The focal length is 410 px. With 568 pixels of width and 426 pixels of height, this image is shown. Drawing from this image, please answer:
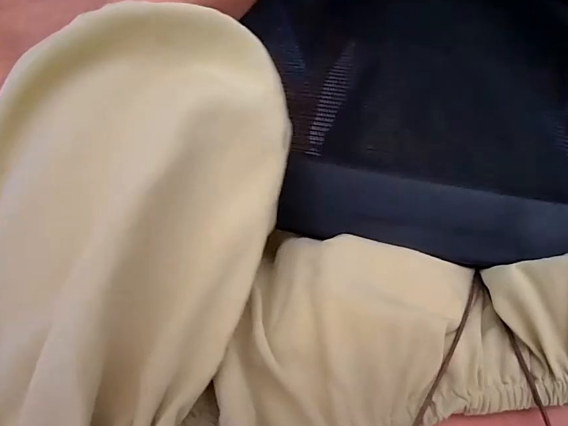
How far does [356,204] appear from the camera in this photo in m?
0.187

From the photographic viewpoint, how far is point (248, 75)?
0.157 metres

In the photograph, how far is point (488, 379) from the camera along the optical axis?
0.136 meters

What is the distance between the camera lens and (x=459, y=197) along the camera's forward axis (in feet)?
0.572

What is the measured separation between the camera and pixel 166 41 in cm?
14.4

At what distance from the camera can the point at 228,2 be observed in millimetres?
241

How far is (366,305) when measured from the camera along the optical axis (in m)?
0.145
